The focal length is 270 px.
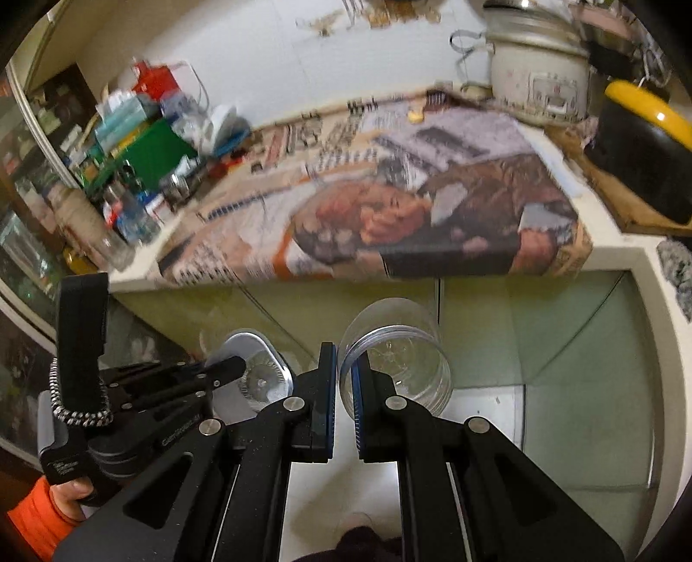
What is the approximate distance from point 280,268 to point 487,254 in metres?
0.256

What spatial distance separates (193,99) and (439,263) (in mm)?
852

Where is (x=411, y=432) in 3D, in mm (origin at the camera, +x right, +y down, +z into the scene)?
(20, 40, 63)

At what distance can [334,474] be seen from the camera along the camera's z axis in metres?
0.780

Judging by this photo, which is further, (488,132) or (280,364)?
(488,132)

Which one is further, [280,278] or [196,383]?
[280,278]

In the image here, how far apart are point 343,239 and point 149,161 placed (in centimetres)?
64.4

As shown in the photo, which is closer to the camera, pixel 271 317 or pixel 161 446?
pixel 161 446

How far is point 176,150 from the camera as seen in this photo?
0.608m

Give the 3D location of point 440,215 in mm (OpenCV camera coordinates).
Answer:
(124, -86, 301)

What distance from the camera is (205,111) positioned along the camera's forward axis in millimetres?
665

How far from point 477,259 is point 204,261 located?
404 mm

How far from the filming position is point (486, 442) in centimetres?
5.4

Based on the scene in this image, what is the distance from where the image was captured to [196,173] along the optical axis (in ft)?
1.908

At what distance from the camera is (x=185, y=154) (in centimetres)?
63.7

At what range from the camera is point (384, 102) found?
0.592 meters

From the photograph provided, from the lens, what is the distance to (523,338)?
17.28 inches
